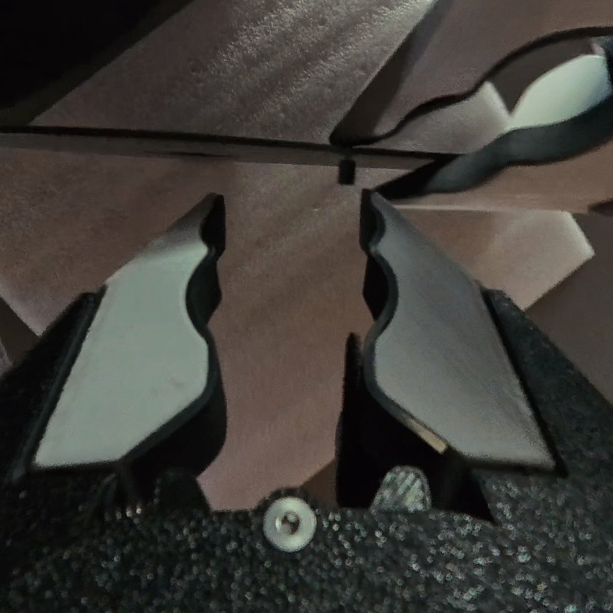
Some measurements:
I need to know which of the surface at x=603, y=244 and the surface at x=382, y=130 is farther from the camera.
the surface at x=603, y=244

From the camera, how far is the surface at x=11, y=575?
2.2 inches

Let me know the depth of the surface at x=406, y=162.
5.6 inches

